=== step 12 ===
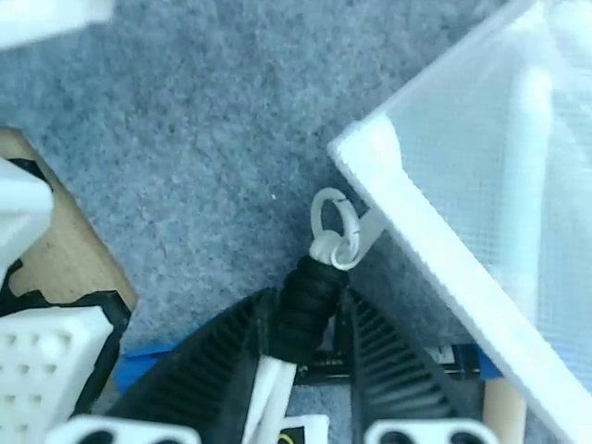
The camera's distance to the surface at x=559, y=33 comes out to 13.1 centimetres.
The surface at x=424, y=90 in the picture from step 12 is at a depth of 13.4 centimetres.
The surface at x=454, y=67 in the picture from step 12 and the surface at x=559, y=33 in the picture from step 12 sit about 3.4 centimetres from each other.
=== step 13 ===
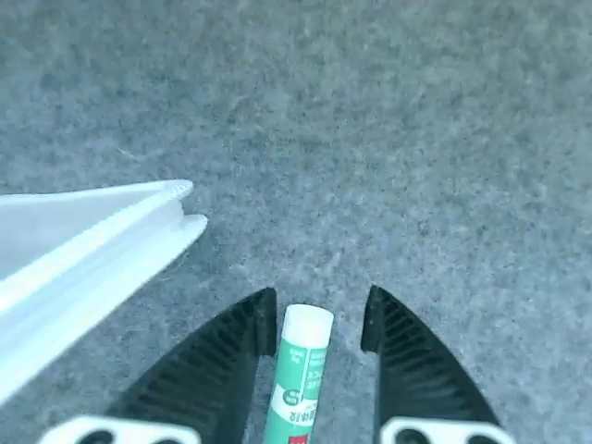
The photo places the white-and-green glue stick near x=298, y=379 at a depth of 16.5 centimetres.
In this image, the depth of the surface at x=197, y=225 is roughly 18.2 centimetres.
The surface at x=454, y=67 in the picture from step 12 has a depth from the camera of 13.3 centimetres.
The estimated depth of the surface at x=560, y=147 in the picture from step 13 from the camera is 16.9 centimetres.
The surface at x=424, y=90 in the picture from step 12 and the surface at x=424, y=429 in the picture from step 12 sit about 10.0 centimetres from each other.
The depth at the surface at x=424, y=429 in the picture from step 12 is 7.6 centimetres.
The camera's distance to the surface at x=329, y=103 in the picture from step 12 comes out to 13.6 centimetres.
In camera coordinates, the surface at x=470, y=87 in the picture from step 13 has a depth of 17.3 centimetres.
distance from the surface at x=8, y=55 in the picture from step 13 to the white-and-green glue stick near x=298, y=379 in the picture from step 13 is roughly 20.1 centimetres
